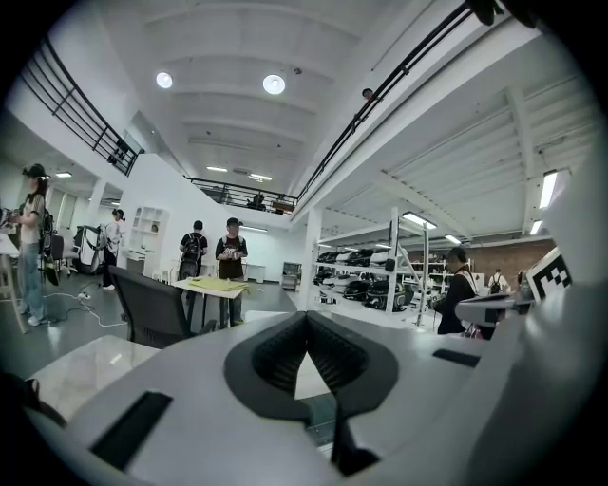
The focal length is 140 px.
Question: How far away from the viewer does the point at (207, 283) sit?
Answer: Somewhere near 1372 millimeters.

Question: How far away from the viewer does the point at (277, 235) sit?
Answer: Somewhere near 5280 millimeters.

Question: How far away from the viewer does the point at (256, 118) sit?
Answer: Somewhere near 3728 millimeters.

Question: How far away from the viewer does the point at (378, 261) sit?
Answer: Somewhere near 1293 millimeters.

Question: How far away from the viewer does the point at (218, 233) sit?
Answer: Somewhere near 3242 millimeters.

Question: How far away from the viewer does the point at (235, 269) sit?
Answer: Somewhere near 1897 millimeters.

